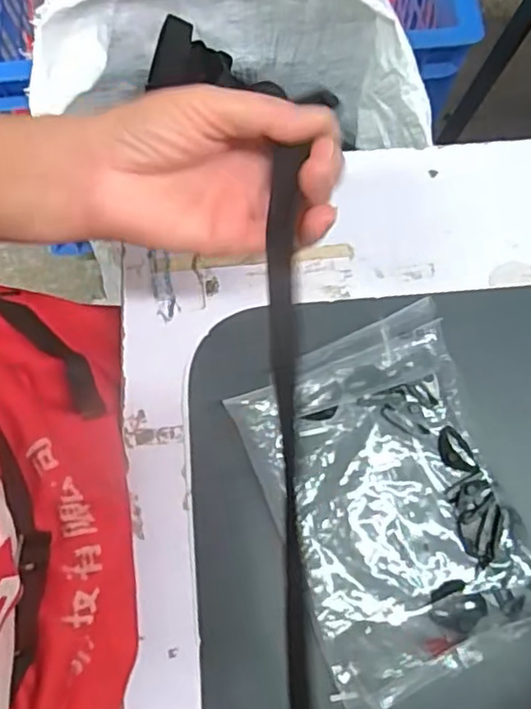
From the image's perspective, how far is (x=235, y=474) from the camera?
0.398 metres

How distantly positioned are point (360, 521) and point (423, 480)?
0.045 meters

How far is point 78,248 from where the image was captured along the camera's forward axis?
1071mm

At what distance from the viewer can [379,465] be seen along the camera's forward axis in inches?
15.61

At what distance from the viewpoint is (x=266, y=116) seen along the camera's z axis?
0.917ft

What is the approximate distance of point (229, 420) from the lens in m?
0.401

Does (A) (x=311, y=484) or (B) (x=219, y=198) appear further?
(A) (x=311, y=484)

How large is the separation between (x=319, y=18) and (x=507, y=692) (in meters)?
0.549

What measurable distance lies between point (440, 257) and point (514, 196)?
0.226 ft

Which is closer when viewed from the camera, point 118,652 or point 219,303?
point 118,652

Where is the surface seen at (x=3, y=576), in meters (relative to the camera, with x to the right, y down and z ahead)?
(-0.091, 0.077, 0.235)

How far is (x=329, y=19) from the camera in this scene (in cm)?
58.0

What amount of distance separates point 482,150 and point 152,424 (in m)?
0.291

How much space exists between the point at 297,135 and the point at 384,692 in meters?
0.286

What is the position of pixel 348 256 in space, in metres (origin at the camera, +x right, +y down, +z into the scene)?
(0.055, -0.066, 0.430)

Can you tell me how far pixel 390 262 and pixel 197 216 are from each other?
0.579ft

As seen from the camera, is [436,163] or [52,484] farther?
[436,163]

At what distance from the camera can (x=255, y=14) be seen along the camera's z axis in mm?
619

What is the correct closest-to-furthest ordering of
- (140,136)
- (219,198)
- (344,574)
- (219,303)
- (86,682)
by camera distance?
1. (140,136)
2. (219,198)
3. (86,682)
4. (344,574)
5. (219,303)

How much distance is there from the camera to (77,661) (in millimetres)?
324

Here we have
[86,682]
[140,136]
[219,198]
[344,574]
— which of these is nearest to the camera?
[140,136]

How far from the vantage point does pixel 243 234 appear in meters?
0.302

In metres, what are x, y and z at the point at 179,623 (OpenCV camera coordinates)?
(-0.048, 0.148, 0.380)
